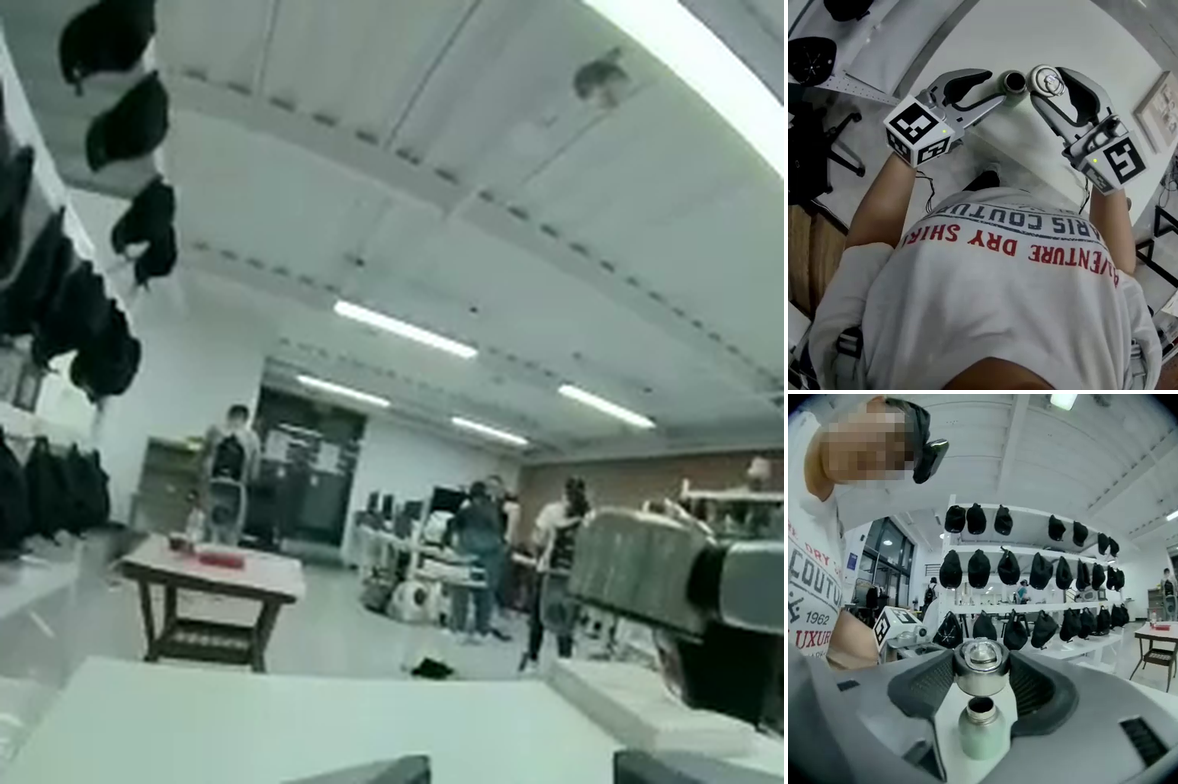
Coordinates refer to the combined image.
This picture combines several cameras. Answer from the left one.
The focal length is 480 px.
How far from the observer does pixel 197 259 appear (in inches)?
171.43

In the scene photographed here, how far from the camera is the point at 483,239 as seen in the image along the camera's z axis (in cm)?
326.1

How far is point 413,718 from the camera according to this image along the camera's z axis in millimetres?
444

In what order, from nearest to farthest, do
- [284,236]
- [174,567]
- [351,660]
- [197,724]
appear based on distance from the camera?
[197,724], [174,567], [351,660], [284,236]

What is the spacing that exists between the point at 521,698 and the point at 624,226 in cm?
281.3

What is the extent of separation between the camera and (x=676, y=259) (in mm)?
2736

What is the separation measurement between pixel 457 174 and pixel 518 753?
2.893 meters

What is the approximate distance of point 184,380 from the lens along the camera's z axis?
4.938 metres

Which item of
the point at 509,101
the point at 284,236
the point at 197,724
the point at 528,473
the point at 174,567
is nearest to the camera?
the point at 197,724

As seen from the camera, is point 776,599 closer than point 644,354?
Yes

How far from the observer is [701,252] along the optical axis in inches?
101.11

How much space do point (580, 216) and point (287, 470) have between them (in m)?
3.710

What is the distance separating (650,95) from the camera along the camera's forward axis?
1805mm

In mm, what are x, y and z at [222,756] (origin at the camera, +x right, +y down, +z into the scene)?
(-151, 275, 319)

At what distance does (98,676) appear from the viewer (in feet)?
1.375

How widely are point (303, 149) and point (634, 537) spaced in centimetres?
287.3

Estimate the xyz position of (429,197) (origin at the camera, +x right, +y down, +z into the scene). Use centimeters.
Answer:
(17.6, -109.7, 277.6)

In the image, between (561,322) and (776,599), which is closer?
(776,599)

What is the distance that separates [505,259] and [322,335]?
227.0 cm

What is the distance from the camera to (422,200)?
2778mm

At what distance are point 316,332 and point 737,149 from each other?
3981mm

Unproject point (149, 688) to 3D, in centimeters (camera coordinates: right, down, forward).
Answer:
(-25.7, 27.5, 41.9)

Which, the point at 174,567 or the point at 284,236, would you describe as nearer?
the point at 174,567
